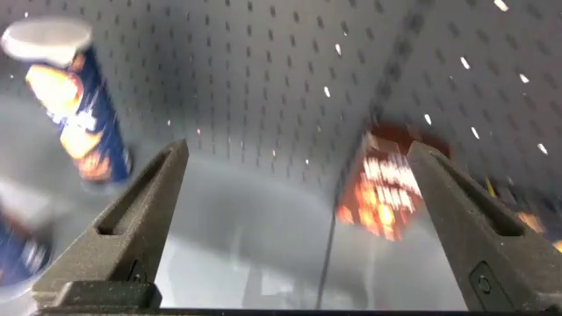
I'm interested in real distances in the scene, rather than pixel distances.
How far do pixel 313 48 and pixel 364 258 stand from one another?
0.281m

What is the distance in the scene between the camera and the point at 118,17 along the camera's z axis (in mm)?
369

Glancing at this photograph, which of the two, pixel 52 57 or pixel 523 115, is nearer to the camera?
pixel 52 57

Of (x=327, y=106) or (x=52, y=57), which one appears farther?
(x=327, y=106)

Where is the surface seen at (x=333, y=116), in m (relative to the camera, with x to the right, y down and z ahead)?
(0.072, -0.055, 0.382)

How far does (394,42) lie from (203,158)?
33.4cm

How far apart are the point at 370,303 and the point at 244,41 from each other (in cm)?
35.3

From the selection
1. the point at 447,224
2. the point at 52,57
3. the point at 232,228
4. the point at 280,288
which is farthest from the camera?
the point at 232,228

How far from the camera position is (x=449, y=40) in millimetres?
291

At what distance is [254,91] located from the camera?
1.279 feet

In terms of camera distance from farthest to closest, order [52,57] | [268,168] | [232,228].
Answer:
[268,168] > [232,228] > [52,57]

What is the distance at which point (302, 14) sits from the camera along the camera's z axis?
0.309 meters

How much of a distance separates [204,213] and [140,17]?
0.272 meters

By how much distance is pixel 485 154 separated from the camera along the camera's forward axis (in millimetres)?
362

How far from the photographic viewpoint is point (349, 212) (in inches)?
16.41

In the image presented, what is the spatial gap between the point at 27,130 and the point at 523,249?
62.9 cm

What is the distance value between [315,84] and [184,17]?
7.03 inches

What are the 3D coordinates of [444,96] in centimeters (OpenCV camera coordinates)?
(19.0, -7.0, 32.8)

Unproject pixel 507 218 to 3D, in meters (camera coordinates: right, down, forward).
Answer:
(0.065, 0.017, 0.080)

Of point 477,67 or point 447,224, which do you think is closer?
point 447,224

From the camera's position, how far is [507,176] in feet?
1.208

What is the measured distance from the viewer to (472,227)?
81 mm

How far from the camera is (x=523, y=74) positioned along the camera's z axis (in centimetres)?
29.3
